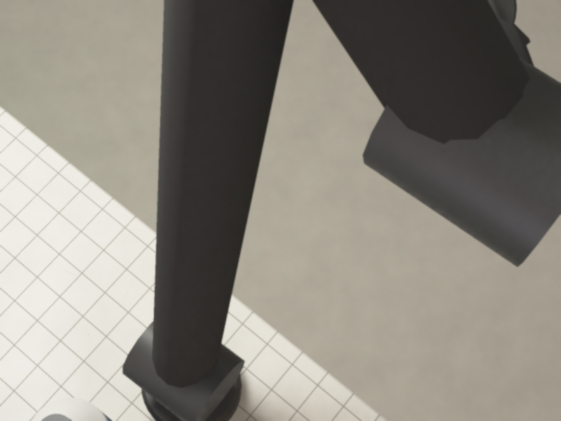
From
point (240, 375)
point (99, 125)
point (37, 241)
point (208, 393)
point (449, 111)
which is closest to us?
point (449, 111)

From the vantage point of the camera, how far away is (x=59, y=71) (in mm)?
1732

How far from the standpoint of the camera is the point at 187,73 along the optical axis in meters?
0.384

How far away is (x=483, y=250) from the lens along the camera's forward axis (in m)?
1.615

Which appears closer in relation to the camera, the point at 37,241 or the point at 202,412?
the point at 202,412

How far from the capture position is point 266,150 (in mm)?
1679

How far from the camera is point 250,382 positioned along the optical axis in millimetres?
859

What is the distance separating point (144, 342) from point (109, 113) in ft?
3.403

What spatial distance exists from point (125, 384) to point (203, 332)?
0.262m

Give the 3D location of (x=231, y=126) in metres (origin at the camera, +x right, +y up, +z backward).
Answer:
(-0.023, 0.038, -0.412)

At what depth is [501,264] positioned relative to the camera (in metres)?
1.607

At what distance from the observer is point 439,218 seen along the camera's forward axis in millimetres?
1636

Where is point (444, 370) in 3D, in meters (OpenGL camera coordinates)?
(0.281, -0.273, -1.538)

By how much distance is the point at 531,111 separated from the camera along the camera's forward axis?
1.091 ft

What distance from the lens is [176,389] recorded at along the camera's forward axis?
0.722 metres

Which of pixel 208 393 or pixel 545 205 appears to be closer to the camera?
pixel 545 205

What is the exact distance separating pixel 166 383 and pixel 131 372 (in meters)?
0.035

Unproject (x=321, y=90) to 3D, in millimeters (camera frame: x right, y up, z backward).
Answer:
(79, 229, -1725)

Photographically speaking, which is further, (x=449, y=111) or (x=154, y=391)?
(x=154, y=391)

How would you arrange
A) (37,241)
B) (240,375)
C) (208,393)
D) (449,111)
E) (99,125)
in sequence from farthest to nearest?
1. (99,125)
2. (37,241)
3. (240,375)
4. (208,393)
5. (449,111)

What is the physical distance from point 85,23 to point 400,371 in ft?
2.960

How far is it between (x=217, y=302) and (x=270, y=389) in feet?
0.949

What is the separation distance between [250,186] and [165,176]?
0.150ft
